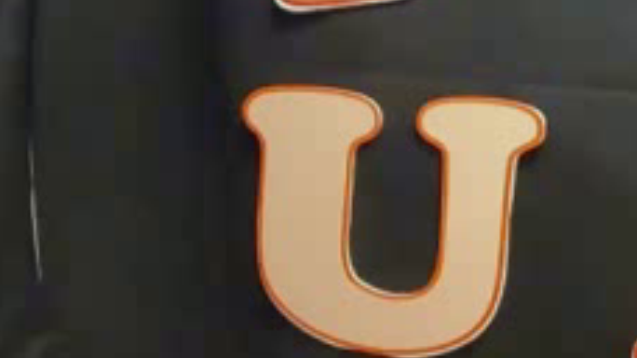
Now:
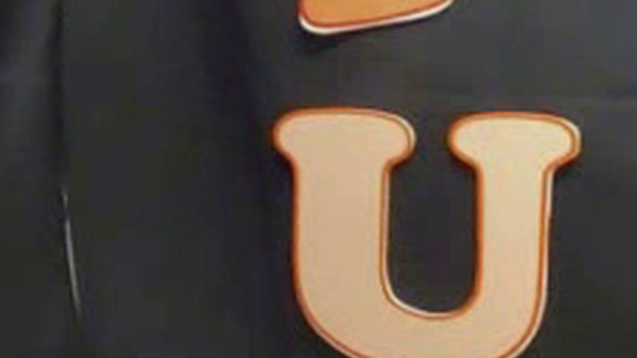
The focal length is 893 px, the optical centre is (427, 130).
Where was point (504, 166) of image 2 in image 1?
[469, 150]
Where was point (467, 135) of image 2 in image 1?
[435, 118]
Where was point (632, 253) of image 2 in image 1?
[593, 241]
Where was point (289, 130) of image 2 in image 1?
[258, 105]
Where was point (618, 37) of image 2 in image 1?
[589, 28]
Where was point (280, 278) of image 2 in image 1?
[242, 252]
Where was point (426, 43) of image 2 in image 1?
[398, 25]
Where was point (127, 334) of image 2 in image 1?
[87, 304]
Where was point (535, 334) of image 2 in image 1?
[492, 317]
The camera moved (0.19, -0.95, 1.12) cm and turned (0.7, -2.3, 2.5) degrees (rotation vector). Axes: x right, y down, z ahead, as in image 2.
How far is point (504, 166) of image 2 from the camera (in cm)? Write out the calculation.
In image 1: (469, 150)
Lens distortion: small
With the camera's turn undone = (469, 150) rotated by (-0.7, 2.3, -2.5) degrees = (506, 158)
Disparity in y = 158 - 166 = -8 px, too small to triangulate
Estimated depth: about 83.5 cm
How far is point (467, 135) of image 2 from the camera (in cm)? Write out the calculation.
In image 1: (435, 118)
Lens distortion: small
With the camera's turn undone = (435, 118) rotated by (-0.7, 2.3, -2.5) degrees = (471, 128)
Disparity in y = 128 - 135 = -7 px, too small to triangulate
Estimated depth: about 84.6 cm
